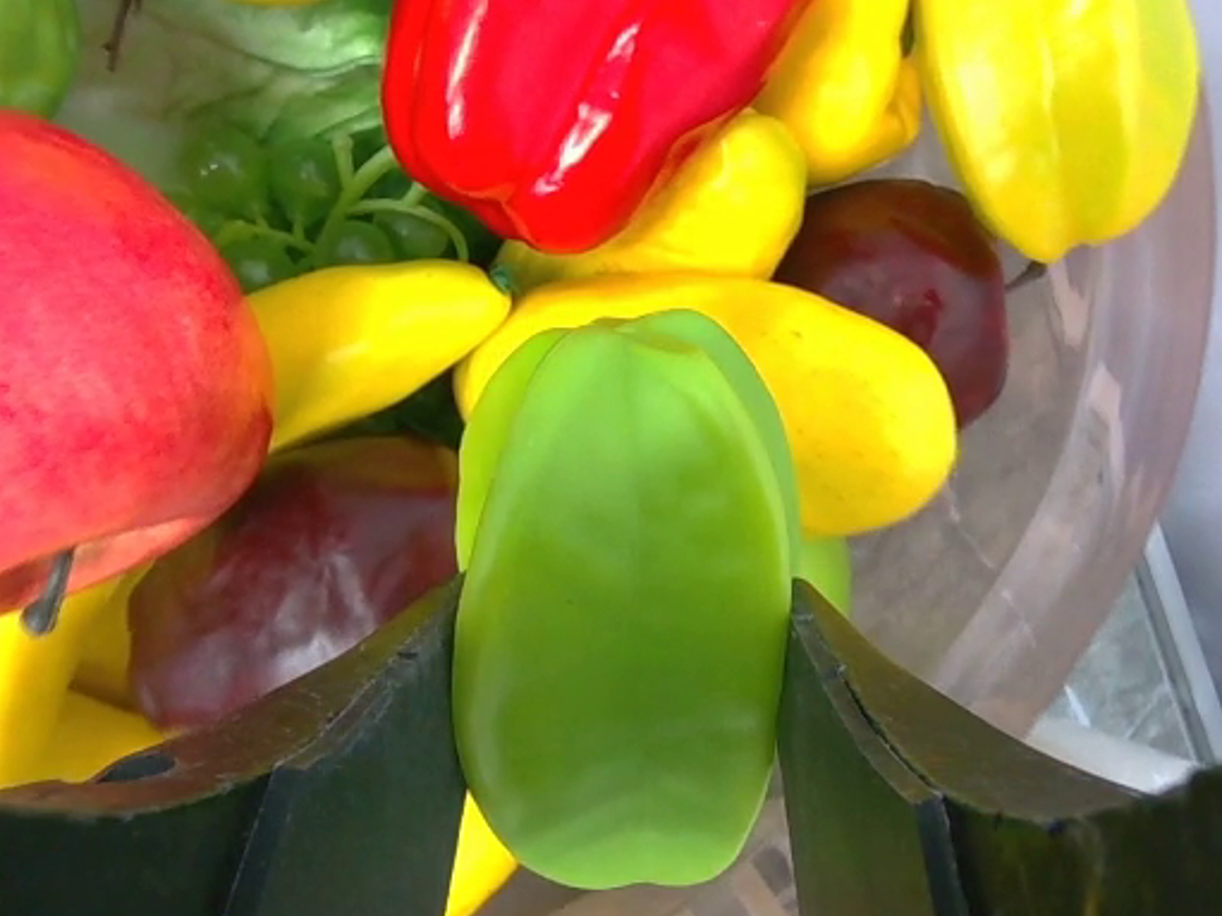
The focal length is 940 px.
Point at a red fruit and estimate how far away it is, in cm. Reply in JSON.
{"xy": [75, 381], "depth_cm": 12.3}
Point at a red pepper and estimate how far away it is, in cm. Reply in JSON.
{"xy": [570, 51], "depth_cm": 16.9}
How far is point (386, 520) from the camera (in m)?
0.190
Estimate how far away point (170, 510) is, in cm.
14.4
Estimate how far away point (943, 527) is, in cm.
24.4
